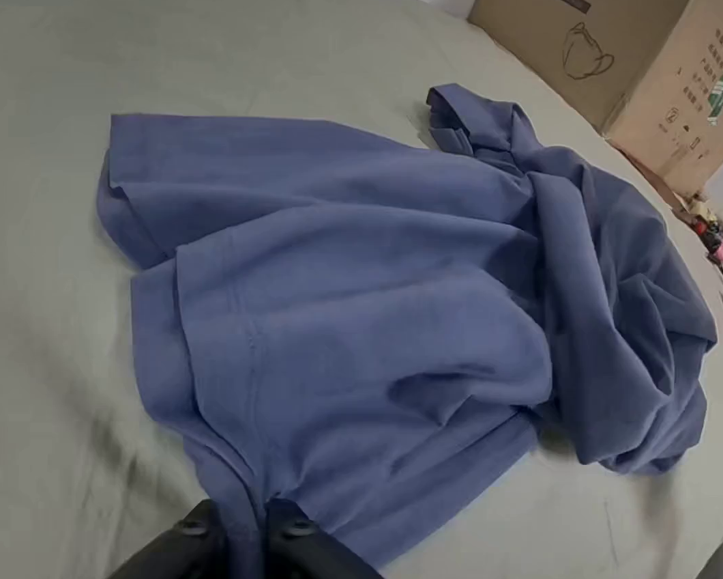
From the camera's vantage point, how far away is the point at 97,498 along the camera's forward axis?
86 mm

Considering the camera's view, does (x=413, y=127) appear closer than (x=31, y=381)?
No

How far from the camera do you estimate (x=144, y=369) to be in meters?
0.11

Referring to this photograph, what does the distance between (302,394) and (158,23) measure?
15.74 inches

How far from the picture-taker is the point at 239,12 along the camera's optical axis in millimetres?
373

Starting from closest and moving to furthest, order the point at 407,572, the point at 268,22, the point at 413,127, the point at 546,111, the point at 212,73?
1. the point at 407,572
2. the point at 212,73
3. the point at 413,127
4. the point at 268,22
5. the point at 546,111

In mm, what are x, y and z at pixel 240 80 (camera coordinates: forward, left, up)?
(258, 81, 161)

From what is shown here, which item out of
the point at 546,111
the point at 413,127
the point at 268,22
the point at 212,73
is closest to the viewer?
the point at 212,73

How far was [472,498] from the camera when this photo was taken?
0.464ft

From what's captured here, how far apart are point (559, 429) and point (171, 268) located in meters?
0.20

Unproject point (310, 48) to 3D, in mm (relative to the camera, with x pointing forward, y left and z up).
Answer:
(341, 35, 240)

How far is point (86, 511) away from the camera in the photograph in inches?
3.25

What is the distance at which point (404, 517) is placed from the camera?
12.5cm

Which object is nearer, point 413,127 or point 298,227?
point 298,227

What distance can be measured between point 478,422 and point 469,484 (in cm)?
2.7

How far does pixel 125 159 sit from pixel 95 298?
3.32 inches

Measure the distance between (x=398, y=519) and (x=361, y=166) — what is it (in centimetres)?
16.5

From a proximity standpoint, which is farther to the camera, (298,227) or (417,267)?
(417,267)

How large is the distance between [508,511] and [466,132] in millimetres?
238

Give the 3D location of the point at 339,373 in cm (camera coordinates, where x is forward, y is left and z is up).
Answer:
(13.4, 0.7, -2.9)

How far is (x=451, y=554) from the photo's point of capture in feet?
0.43

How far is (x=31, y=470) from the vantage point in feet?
0.26

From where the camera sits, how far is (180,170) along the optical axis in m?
0.17
